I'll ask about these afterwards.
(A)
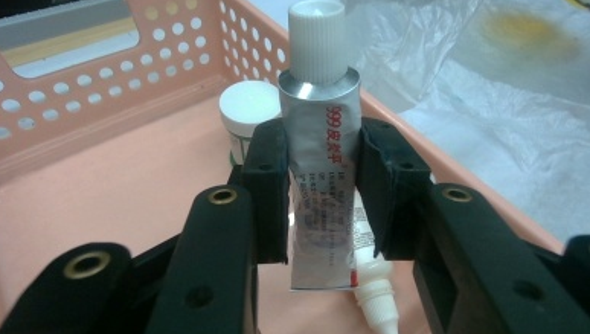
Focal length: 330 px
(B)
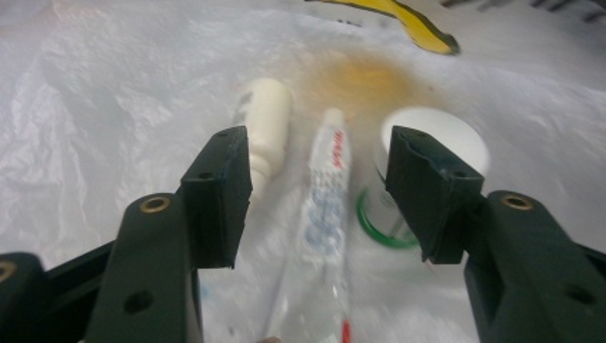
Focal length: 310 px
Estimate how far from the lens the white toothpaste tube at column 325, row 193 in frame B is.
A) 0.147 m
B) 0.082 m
A
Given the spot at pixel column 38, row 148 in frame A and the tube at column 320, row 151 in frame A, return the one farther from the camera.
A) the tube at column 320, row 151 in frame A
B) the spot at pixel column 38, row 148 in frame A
B
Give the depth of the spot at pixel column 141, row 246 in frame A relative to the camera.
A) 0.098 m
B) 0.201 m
B
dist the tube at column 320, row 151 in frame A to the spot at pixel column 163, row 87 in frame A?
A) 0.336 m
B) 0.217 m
B
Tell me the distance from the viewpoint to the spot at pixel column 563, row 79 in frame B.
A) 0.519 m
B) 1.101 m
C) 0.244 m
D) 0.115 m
C
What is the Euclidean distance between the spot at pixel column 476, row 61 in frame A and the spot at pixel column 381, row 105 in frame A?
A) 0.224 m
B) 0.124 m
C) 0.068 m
A
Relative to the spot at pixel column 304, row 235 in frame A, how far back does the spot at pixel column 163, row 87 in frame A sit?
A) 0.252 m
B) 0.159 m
B
